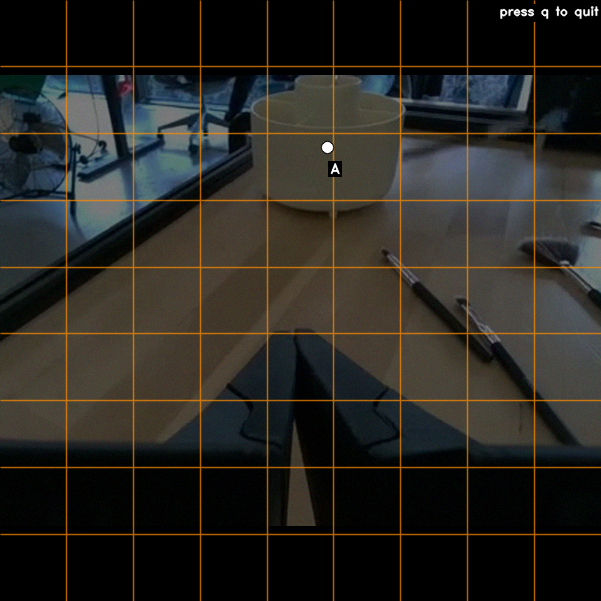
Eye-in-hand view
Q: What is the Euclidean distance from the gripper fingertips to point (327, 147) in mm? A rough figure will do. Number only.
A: 328
